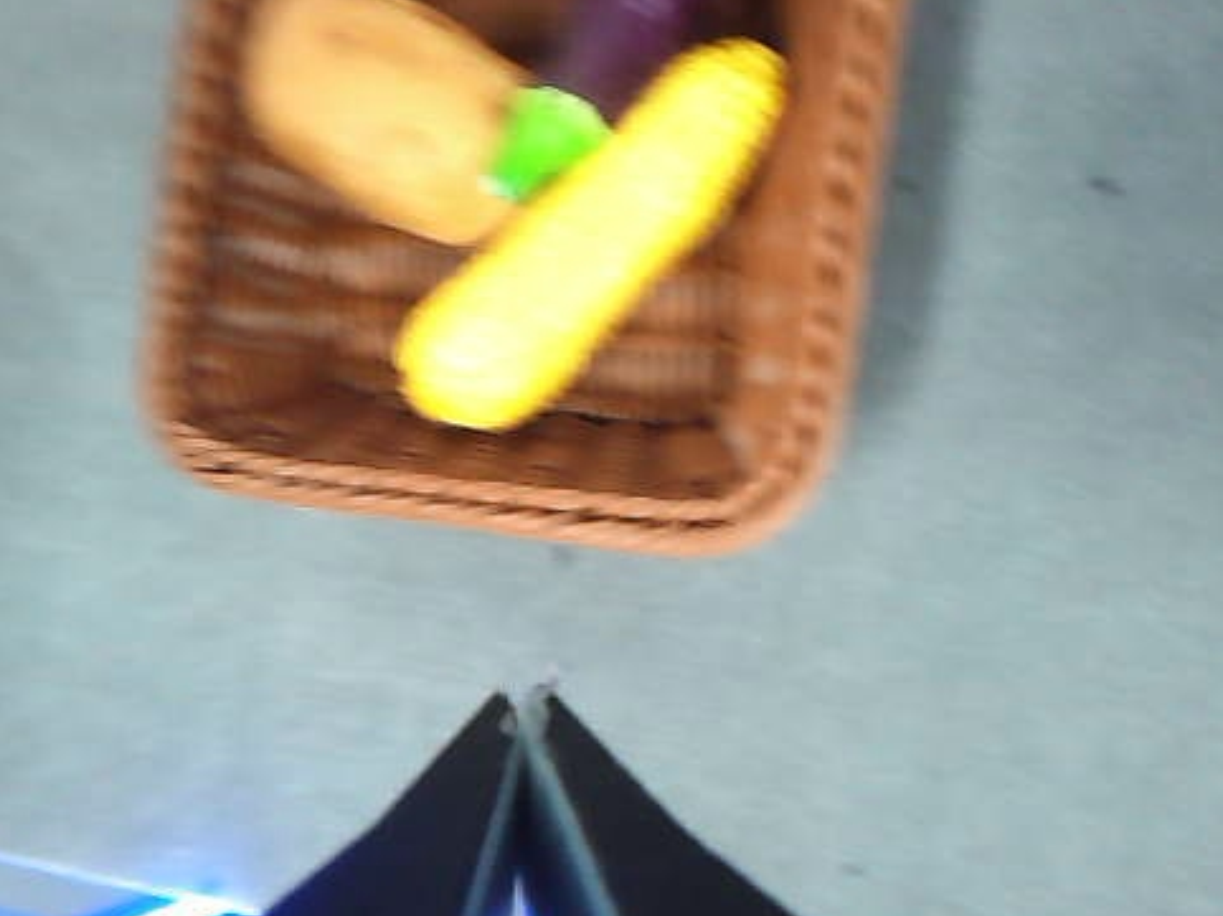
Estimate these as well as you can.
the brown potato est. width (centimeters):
5.2
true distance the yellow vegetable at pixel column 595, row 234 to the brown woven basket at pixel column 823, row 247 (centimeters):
6.1
